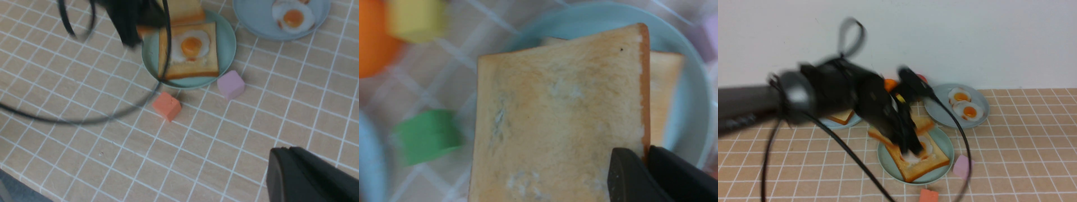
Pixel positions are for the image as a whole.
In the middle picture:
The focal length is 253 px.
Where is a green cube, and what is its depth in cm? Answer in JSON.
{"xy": [427, 135], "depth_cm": 21.3}
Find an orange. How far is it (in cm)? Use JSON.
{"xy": [373, 42], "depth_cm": 22.2}
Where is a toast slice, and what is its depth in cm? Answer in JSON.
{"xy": [555, 118], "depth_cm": 14.2}
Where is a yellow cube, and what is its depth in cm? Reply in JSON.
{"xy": [415, 19], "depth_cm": 22.7}
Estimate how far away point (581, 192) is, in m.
0.13
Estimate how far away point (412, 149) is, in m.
0.21
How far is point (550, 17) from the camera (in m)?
0.23
